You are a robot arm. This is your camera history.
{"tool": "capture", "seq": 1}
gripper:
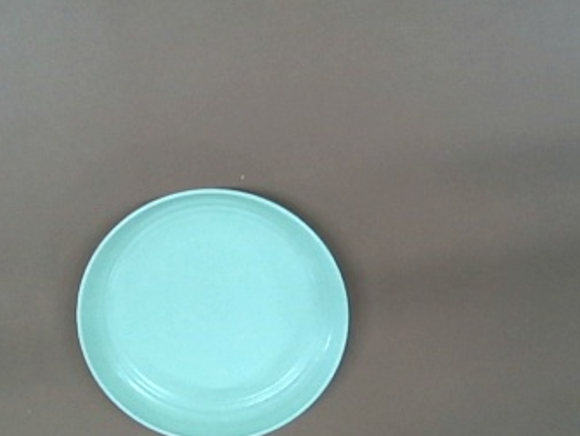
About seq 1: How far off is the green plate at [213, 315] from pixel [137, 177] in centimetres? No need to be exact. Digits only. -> 12
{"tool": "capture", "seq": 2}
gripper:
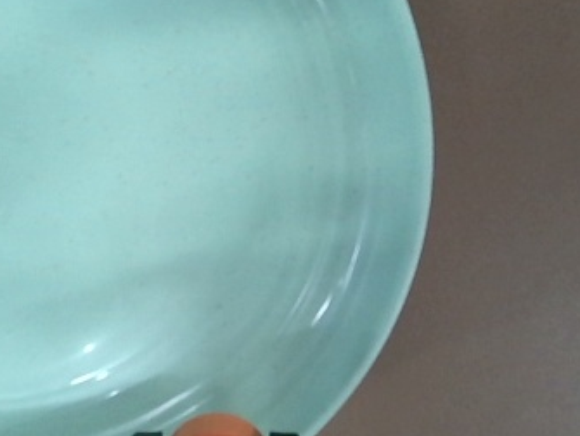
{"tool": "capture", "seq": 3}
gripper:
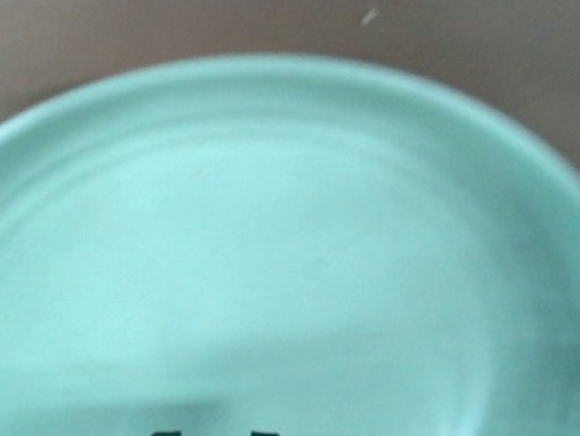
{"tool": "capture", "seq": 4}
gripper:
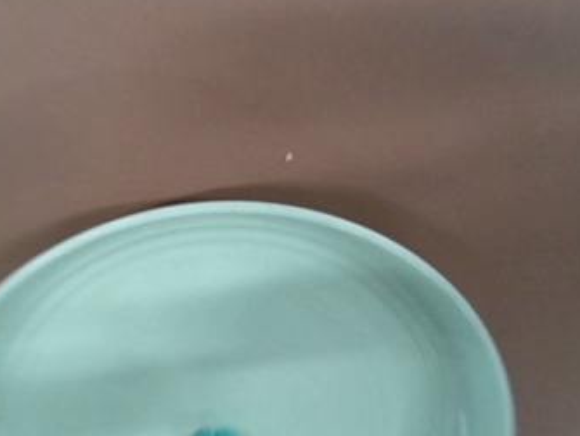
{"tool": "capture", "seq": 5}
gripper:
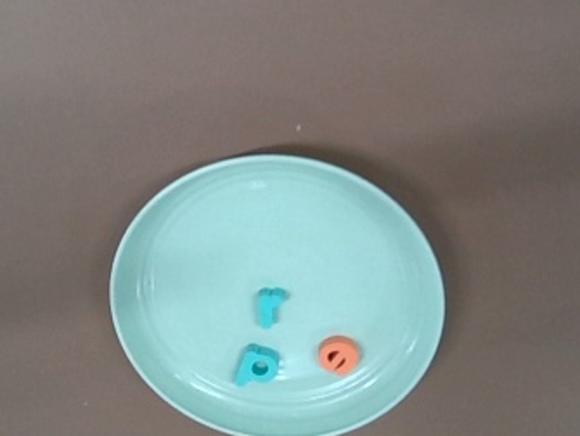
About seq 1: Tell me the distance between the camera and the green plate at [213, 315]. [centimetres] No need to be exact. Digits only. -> 50
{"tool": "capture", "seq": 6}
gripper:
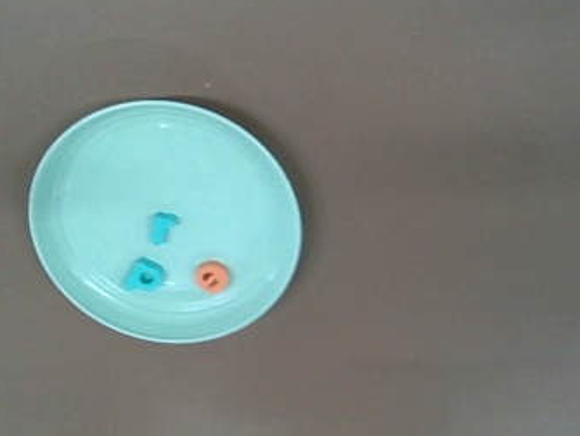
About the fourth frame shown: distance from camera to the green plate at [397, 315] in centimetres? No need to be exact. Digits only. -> 23
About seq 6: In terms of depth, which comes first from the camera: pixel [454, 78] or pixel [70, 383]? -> pixel [454, 78]
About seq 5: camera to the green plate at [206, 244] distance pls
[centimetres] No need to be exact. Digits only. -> 40
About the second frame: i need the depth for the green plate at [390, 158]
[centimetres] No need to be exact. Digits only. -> 14
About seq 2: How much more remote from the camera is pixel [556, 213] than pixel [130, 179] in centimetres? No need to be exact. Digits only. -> 4
